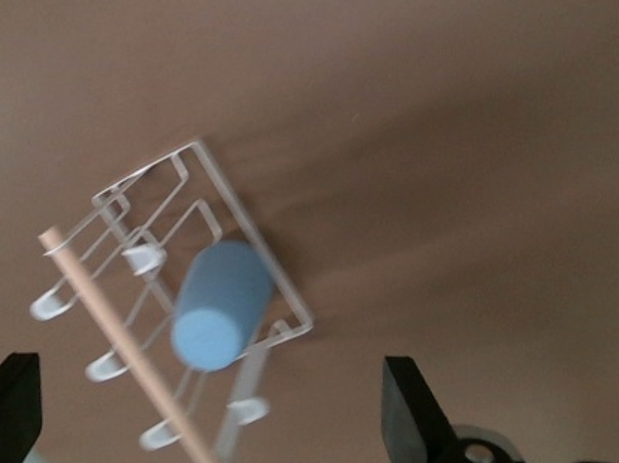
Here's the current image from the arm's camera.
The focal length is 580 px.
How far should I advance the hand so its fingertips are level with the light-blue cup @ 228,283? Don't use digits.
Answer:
thirty-one centimetres
